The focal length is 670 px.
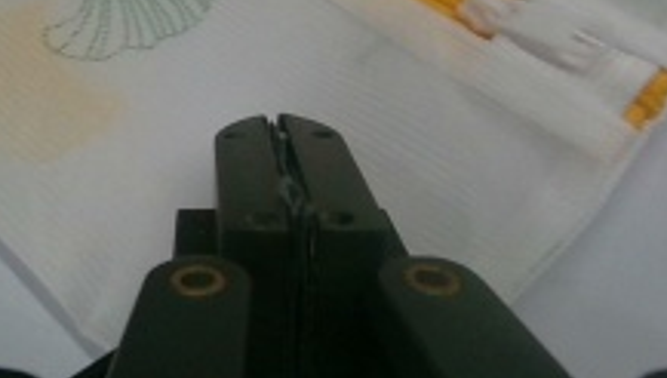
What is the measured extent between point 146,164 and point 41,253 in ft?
0.079

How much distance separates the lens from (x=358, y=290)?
0.244ft

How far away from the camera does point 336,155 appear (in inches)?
3.49

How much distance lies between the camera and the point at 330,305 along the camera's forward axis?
74mm

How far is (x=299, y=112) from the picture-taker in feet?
0.398

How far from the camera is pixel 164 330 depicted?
0.194 ft

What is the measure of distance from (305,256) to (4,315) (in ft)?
0.210

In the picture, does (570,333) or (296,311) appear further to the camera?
(570,333)

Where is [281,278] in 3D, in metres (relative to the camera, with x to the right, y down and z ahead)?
(-0.006, 0.010, 0.074)

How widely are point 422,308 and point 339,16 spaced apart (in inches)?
3.05

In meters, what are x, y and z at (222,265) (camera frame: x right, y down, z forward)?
(-0.012, 0.008, 0.069)

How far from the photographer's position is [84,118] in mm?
119

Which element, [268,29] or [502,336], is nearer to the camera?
[502,336]

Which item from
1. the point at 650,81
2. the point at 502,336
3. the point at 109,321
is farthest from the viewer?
the point at 650,81

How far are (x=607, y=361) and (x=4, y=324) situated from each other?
0.096 meters

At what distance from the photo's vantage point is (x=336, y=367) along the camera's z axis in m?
0.075

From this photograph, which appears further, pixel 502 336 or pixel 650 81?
pixel 650 81

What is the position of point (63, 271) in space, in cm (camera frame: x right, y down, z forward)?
(-4.7, 1.5, 11.0)

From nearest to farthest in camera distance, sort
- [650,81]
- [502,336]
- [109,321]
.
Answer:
[502,336] < [109,321] < [650,81]

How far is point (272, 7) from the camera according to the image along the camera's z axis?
0.423 feet

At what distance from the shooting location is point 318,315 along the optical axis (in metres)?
0.074

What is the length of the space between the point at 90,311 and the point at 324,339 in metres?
0.046

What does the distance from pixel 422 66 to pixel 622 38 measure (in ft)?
0.115
